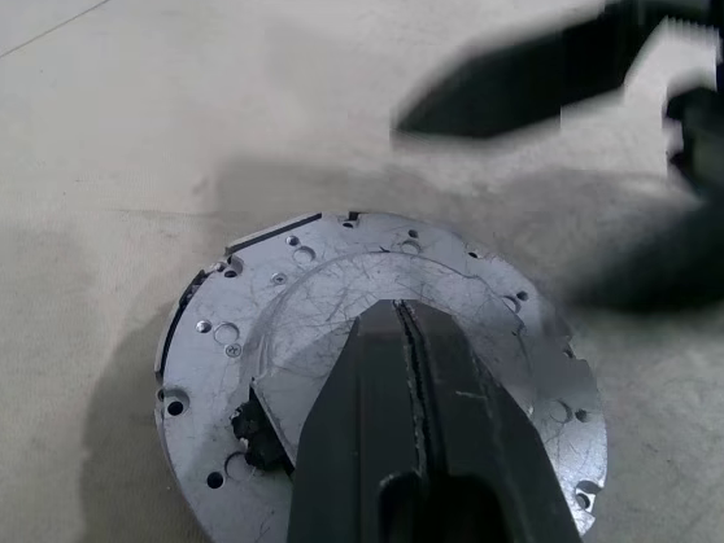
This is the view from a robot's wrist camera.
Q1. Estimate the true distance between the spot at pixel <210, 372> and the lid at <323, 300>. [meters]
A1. 0.028m.

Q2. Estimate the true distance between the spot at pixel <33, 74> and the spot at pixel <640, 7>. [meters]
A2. 0.214m.

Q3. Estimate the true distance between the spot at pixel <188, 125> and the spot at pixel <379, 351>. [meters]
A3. 0.153m.

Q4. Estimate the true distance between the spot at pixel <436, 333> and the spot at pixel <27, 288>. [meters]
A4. 0.126m.

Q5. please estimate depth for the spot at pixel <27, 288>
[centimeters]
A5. 14.0cm.

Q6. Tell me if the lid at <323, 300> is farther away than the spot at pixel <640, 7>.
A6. No.

